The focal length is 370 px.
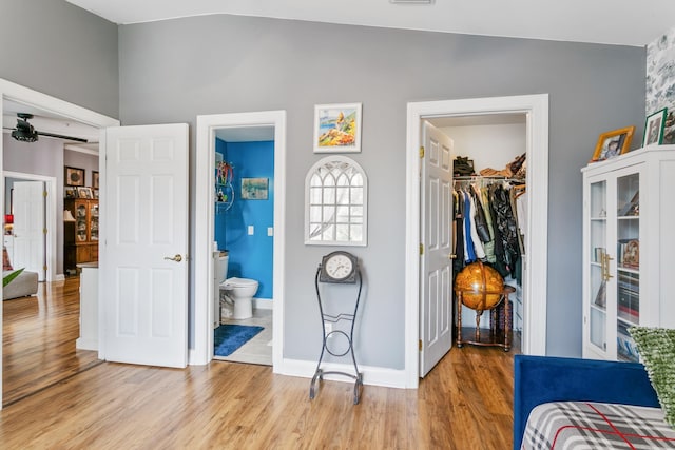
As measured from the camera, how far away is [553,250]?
97.5 inches

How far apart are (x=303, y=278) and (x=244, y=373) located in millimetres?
885

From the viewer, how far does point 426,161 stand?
2805mm

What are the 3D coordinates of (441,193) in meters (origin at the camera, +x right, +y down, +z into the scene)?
(0.89, -0.27, 3.16)

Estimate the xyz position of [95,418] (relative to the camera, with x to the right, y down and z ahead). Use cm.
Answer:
(-146, 117, 222)

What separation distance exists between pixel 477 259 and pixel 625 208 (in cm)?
176

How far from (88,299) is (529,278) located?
148 inches

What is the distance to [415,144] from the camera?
2.66m

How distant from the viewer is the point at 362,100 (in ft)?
9.00

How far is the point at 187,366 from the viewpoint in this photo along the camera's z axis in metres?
3.01

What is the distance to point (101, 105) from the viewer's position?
3035mm

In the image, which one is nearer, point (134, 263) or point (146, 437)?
point (146, 437)

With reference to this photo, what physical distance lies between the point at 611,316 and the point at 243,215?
414 centimetres

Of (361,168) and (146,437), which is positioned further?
(361,168)

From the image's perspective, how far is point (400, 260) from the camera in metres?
2.70

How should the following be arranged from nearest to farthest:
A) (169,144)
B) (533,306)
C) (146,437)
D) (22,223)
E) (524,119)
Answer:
(146,437) → (533,306) → (169,144) → (524,119) → (22,223)

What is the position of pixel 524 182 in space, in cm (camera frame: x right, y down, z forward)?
(190, -43, 372)

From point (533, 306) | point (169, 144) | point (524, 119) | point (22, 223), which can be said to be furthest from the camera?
point (22, 223)

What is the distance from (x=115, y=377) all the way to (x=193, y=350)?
1.87 feet

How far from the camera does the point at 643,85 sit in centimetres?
237

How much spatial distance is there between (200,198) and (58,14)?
1.62 metres

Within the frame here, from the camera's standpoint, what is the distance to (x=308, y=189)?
2805 millimetres

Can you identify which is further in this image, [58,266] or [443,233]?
[58,266]
